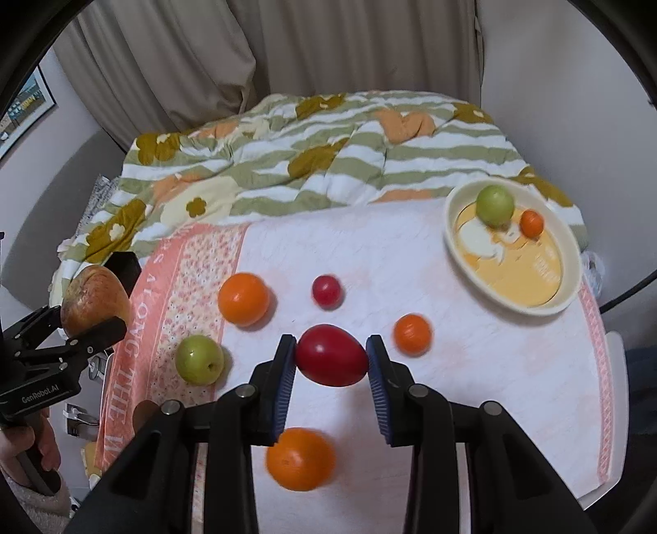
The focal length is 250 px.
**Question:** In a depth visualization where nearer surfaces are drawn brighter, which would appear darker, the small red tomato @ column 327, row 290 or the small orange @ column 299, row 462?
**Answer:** the small red tomato

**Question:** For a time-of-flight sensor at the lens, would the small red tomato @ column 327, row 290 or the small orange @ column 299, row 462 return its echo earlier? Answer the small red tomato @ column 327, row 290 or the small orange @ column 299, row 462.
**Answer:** the small orange

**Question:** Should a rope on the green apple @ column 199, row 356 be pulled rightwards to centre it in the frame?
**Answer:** yes

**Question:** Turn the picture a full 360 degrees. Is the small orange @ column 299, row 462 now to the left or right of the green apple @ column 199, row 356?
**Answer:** right

